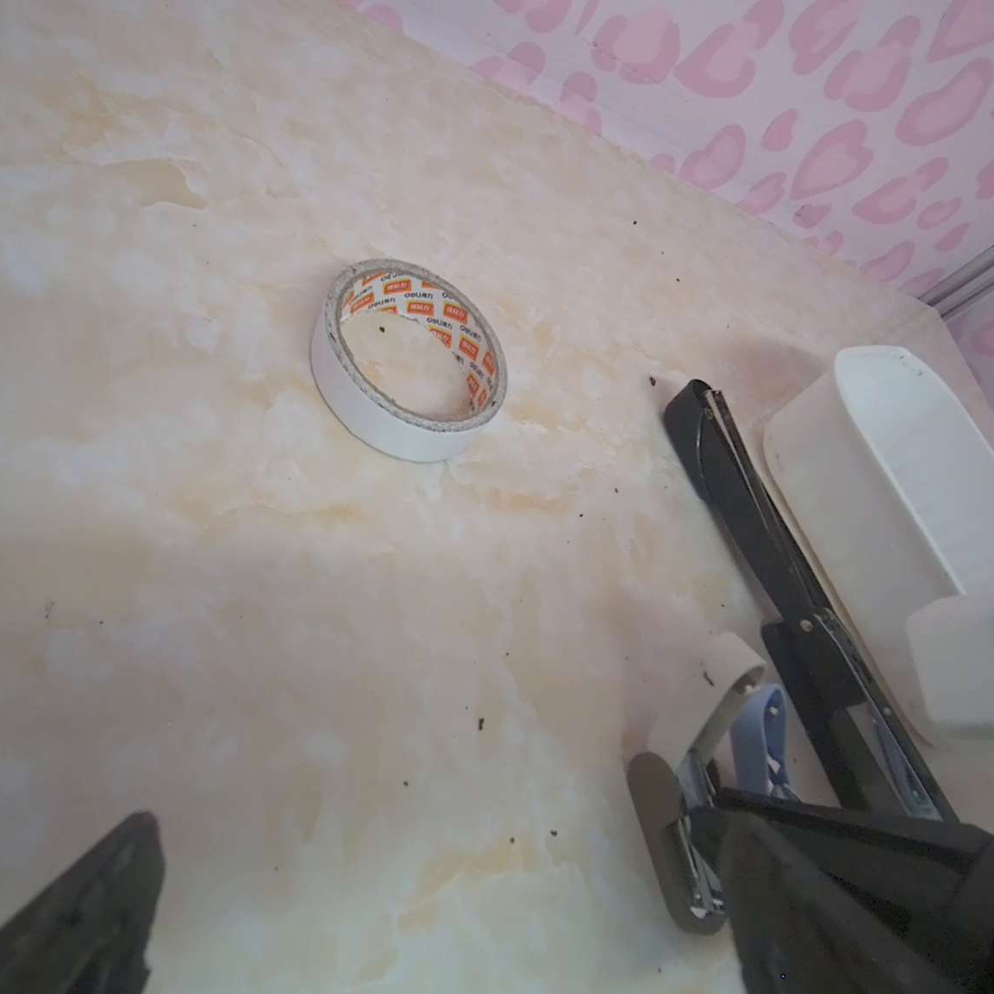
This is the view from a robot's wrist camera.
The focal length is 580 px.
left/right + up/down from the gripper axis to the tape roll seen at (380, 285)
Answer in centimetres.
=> 2.3 cm to the left, then 5.5 cm up
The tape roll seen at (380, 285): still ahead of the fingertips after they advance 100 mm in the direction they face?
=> yes
